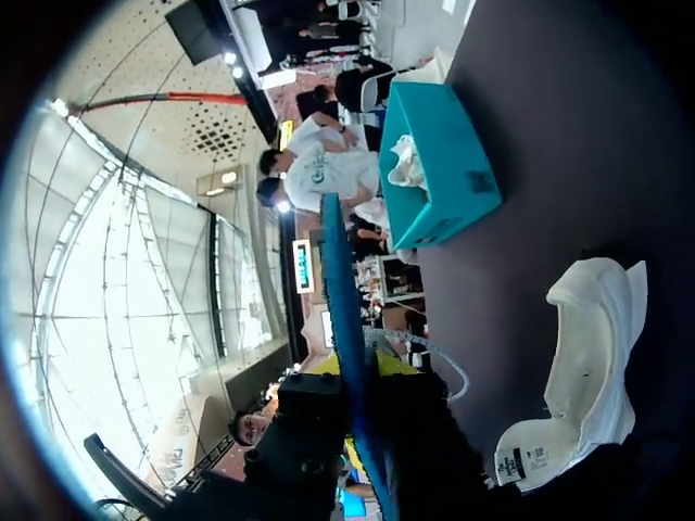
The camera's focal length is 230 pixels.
farther object (the surface at 225,103 | the surface at 265,295) ... surface at 265,295
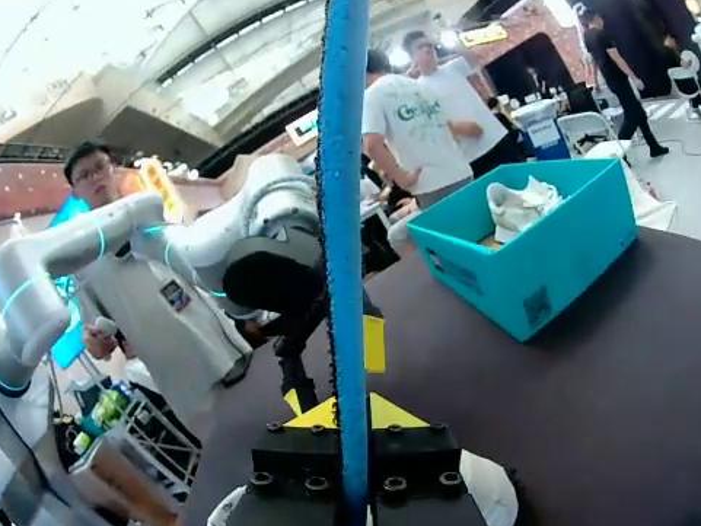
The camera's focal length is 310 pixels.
farther object (the surface at 541,152 | the surface at 166,101) ... surface at 166,101
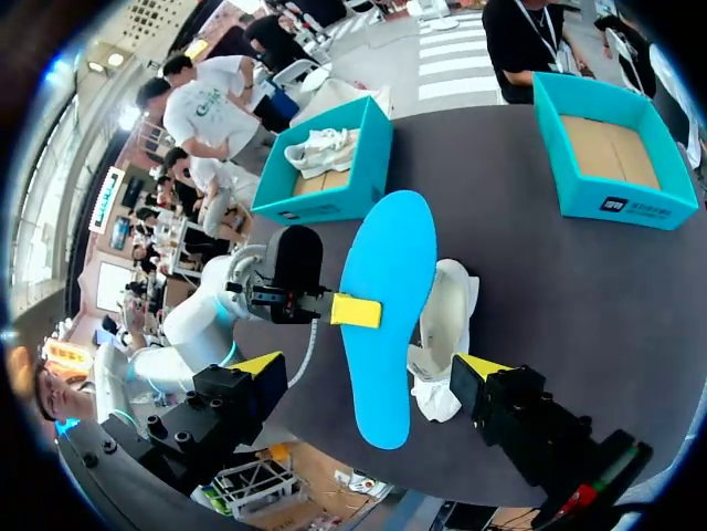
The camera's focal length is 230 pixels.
farther object (the surface at 330,334 | the surface at 362,189) ... surface at 330,334
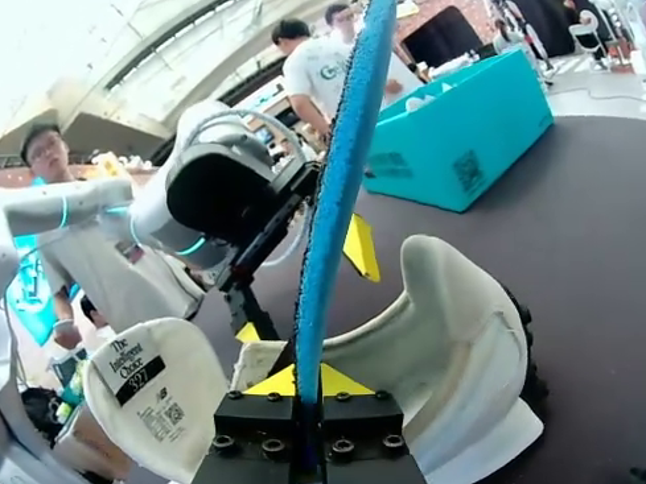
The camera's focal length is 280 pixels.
farther object (the surface at 514,131 | the surface at 527,294) ... surface at 514,131
